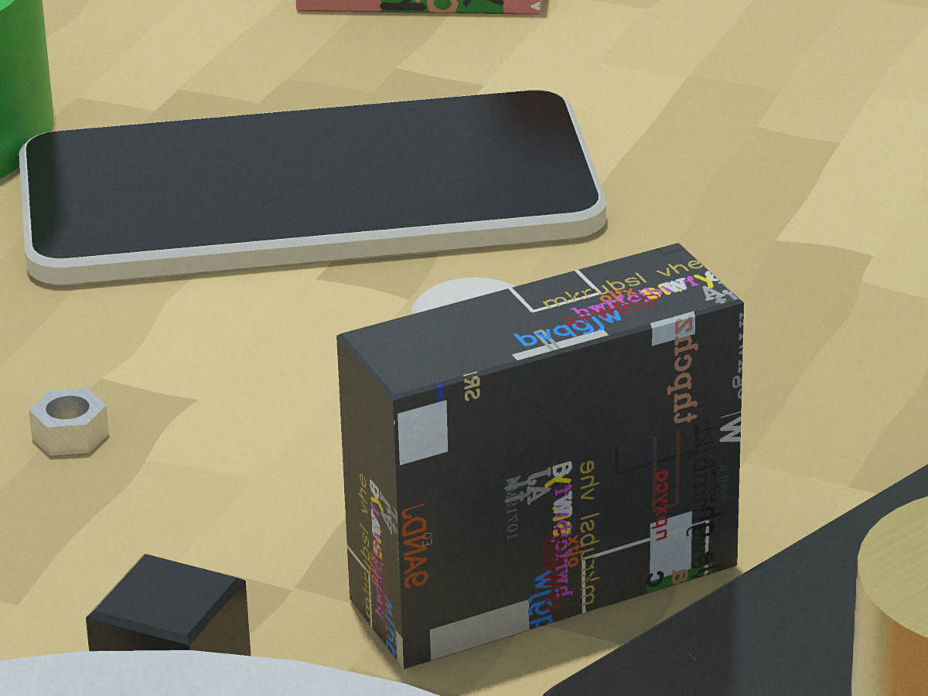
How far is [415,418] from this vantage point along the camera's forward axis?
27.03 inches

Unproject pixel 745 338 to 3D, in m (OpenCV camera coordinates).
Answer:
(0.070, -0.002, 0.831)

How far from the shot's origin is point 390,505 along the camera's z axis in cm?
69.9

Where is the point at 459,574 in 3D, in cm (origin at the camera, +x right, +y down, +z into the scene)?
(-0.1, 4.8, 71.2)

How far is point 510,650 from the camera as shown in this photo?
724 millimetres

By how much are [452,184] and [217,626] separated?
216 mm

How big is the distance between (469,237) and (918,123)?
5.56 inches

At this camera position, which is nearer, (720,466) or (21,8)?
(720,466)

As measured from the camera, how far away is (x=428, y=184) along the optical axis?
88.5 centimetres

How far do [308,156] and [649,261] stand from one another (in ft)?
0.641

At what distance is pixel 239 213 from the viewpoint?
2.865ft

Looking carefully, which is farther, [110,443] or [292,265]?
[292,265]

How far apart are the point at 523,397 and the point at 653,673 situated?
0.065m

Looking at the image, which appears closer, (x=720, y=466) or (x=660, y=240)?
(x=720, y=466)

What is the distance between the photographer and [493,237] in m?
0.869

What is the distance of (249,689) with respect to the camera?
2.229 feet

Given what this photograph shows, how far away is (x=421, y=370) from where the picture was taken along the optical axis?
690mm
